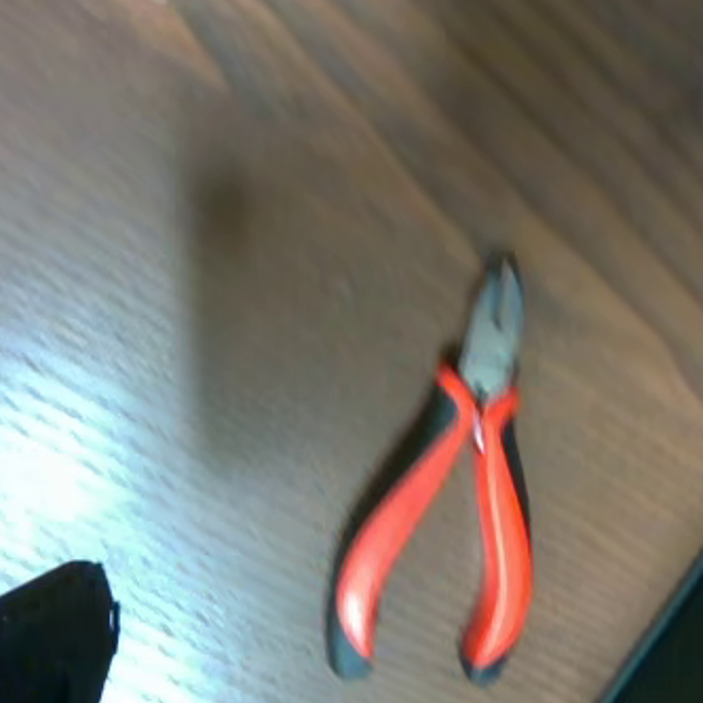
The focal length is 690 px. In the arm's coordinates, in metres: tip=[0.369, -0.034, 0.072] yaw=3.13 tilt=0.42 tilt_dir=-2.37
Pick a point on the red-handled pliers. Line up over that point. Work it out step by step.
Red-handled pliers: at (471, 406)
Going straight down, the gripper lands at: (349, 445)
Error right in the picture ≈ 0.028 m
Error up in the picture ≈ 0.011 m
Picture right, in the arm's axes = (cos(yaw), sin(yaw)) = (cos(3.13), sin(3.13)) = (-1.000, 0.012)
Picture up, in the arm's axes = (-sin(yaw), cos(yaw)) = (-0.012, -1.000)
Move = error right × picture right + error up × picture up = 0.028 × (-1.000, 0.012) + 0.011 × (-0.012, -1.000) = (-0.028, -0.011) m
New position = tip + move = (0.369, -0.034) + (-0.028, -0.011) = (0.341, -0.045) m
Distance to move = √((-0.028)² + (-0.011)²) = 0.030 m
Lined up before moving (within 0.02 m)? 0.030 ≥ 0.02, so no
